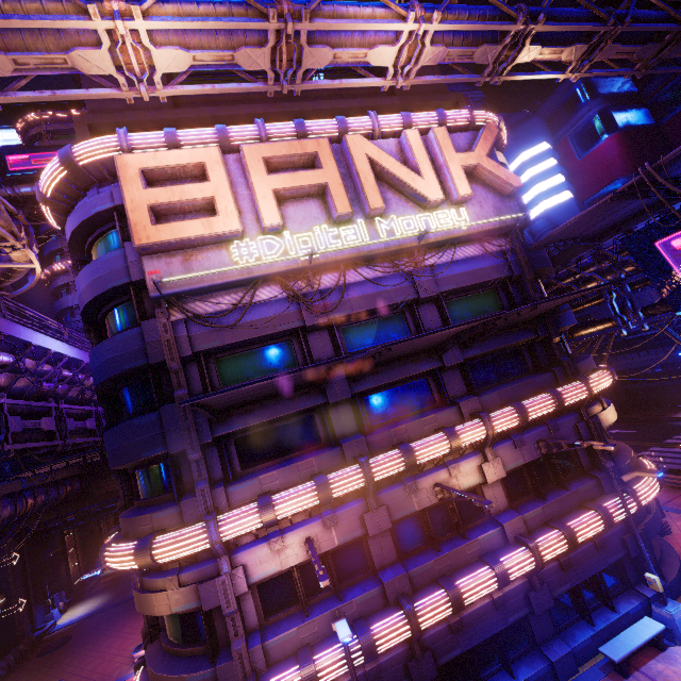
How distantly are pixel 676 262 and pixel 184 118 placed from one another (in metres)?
22.6

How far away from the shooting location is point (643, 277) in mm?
16625

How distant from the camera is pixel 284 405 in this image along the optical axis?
12.1 meters

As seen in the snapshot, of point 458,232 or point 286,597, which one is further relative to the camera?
point 458,232

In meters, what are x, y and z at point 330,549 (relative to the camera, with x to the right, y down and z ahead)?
(-0.35, 7.30, 11.89)

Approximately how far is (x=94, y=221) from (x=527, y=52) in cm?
1957

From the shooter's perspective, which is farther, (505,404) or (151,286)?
(505,404)

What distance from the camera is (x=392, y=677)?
10938 millimetres

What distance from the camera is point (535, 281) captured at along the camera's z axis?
1625 centimetres

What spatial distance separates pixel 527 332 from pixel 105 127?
20559mm

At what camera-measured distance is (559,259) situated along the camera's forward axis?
19156 mm

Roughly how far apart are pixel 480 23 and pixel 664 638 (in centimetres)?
2390

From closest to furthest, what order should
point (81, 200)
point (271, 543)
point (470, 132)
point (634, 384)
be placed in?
point (271, 543) < point (81, 200) < point (470, 132) < point (634, 384)

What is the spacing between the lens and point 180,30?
1116 cm

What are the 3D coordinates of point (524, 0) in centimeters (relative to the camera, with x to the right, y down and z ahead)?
(3000, -5557, 5566)

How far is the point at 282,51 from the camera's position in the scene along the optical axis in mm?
12234

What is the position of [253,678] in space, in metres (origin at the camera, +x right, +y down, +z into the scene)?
(-2.48, 9.64, 9.72)

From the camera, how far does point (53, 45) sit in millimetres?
10297

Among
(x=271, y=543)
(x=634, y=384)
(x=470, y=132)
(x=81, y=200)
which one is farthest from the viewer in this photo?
(x=634, y=384)

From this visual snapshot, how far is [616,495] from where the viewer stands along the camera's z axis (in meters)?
13.8

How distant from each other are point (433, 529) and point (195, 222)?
45.8 feet

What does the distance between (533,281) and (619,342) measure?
118 ft

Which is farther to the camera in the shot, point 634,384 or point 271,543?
point 634,384
